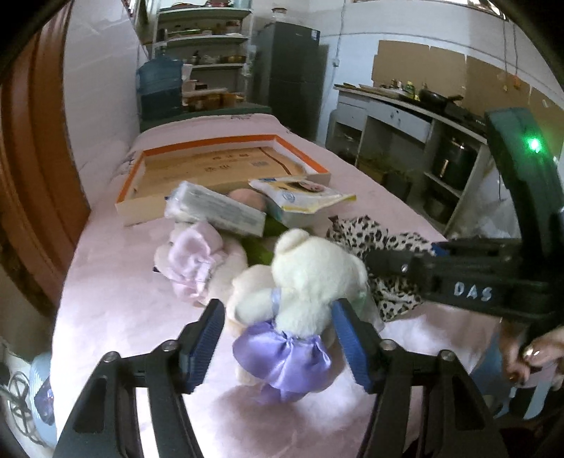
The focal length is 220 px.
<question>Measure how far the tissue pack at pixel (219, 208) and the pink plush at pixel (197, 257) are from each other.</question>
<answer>Best guess: 3.9 cm.</answer>
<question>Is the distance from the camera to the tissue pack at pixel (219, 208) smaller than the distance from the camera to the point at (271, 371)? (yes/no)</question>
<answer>no</answer>
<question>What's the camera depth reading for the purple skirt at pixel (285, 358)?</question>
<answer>10.5 cm, roughly.</answer>
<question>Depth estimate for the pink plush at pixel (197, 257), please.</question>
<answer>It's roughly 14.6 cm from the lens.</answer>
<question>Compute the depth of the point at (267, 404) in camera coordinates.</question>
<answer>About 11.0 cm from the camera.</answer>
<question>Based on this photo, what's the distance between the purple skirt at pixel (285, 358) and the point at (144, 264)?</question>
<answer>My estimate is 16.6 cm.</answer>
